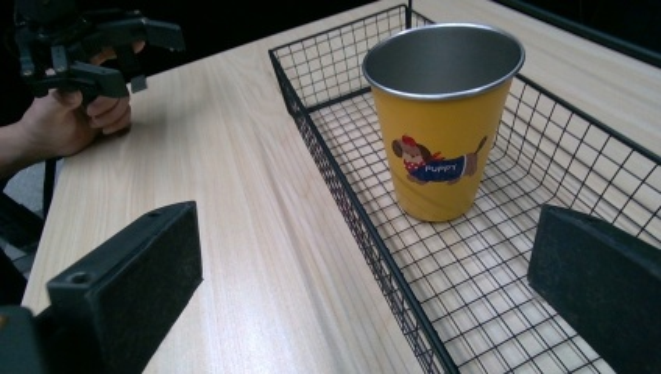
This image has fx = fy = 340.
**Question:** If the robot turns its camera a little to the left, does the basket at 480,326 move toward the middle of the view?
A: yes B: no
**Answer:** B

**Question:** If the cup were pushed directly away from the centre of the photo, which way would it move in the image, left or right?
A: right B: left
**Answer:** A

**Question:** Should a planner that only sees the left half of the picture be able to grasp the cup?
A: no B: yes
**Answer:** A

